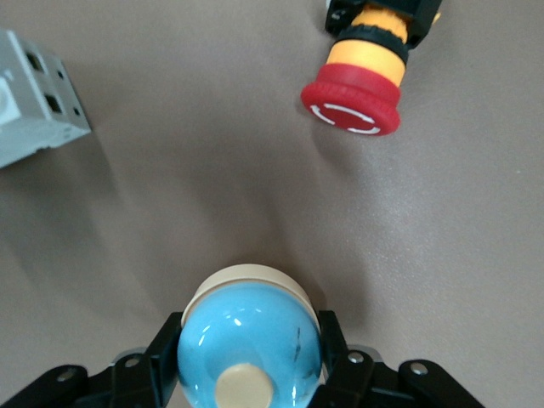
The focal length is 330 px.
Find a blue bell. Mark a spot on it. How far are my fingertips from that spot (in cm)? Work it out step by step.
Where the fingertips would meet: at (252, 325), depth ≈ 16.4 cm
Blue bell: at (250, 336), depth ≈ 11.9 cm
Ahead = object depth − fingertip depth = 11.9 − 16.4 = -4.5 cm
Right of the fingertips ≈ 0.2 cm
Down from the fingertips ≈ -1.2 cm
Straight-line distance = √(ahead² + right² + down²) = √((-4.5)² + 0.2² + (-1.2)²) = 4.7 cm
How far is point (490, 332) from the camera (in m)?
0.148
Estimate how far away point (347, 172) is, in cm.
14.5
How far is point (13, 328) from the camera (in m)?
0.167
